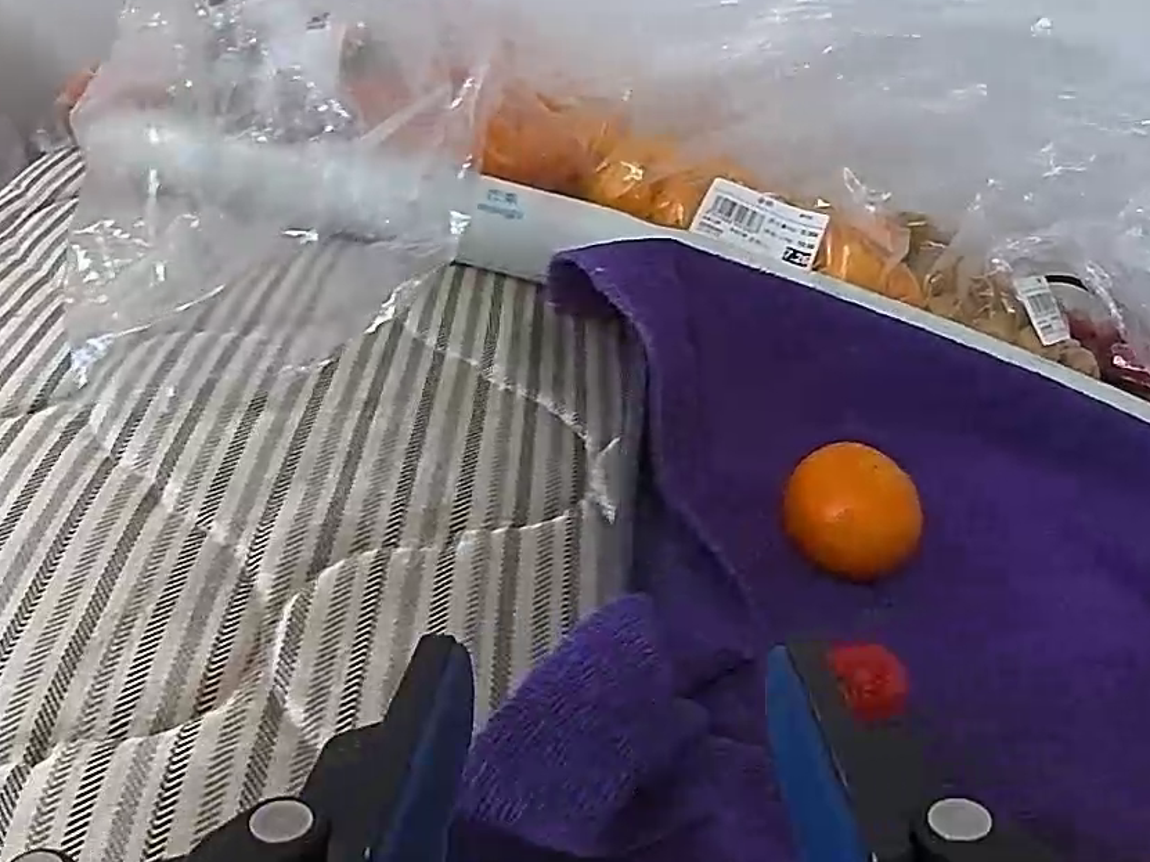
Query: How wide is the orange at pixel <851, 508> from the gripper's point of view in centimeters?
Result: 4.1 cm
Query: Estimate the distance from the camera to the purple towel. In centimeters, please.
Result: 22.9 cm
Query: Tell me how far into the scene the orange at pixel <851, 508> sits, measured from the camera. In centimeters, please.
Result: 22.4 cm
